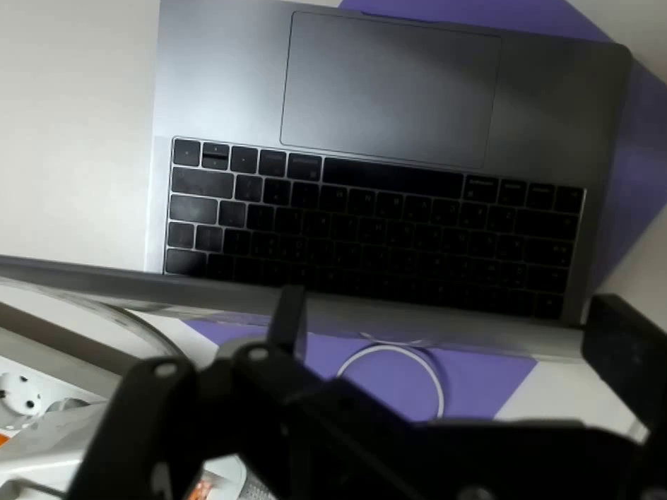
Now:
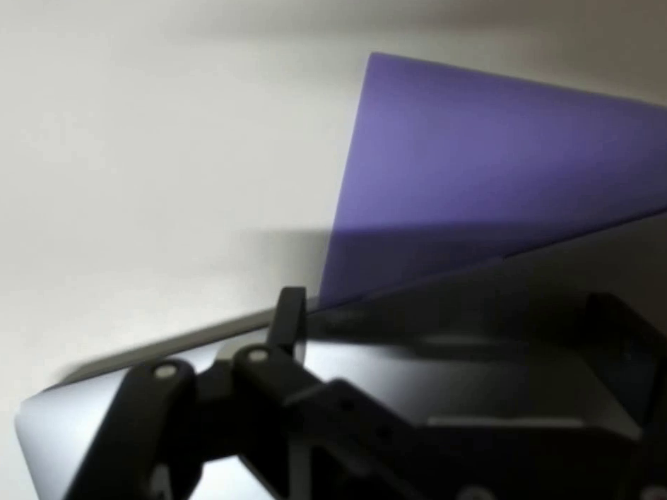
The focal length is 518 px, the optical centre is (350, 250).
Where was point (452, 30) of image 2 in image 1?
out of view
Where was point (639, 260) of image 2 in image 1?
[502, 52]
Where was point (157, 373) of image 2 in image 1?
on the gripper
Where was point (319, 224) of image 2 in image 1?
out of view
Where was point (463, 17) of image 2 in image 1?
out of view
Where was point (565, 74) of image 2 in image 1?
out of view
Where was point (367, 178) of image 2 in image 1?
out of view
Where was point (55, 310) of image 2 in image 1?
out of view
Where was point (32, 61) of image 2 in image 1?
out of view
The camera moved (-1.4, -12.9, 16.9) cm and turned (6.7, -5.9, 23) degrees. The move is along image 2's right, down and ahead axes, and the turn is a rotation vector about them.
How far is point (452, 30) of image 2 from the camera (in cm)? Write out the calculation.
In image 1: out of view, so can't triangulate
Depth ≈ 18.1 cm
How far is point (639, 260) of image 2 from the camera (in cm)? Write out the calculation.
In image 1: (502, 52)
Lens distortion: small
Without the rotation = (502, 52) rotated by (-6.7, 5.9, -23) degrees = (475, 60)
Disparity in y = 60 − 260 = -200 px
Pixels from centre = 60 − 250 = -190 px
Depth = (focal length × move down − pixels from centre × move ahead) / disparity = (518 × (-12.9) − (-190) × 16.9) / (-200) = (-6682.2 − (-3211)) / (-200) = -3471.2 / (-200) = 17.4 cm
